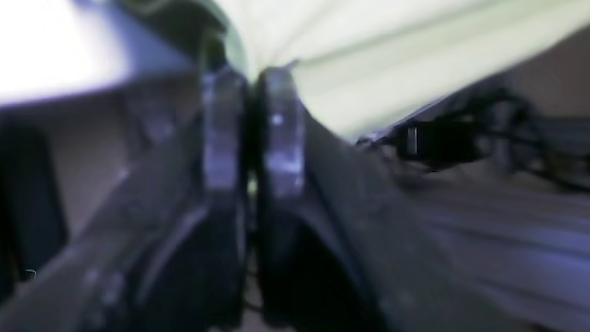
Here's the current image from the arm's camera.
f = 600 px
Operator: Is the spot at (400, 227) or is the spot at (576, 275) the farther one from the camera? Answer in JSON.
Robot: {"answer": "spot at (576, 275)"}
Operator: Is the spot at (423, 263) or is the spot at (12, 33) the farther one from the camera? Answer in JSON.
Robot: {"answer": "spot at (12, 33)"}
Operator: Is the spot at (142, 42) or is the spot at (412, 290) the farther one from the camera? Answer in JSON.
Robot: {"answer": "spot at (142, 42)"}
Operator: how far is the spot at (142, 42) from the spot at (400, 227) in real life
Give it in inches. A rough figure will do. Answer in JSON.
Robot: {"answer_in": 4}
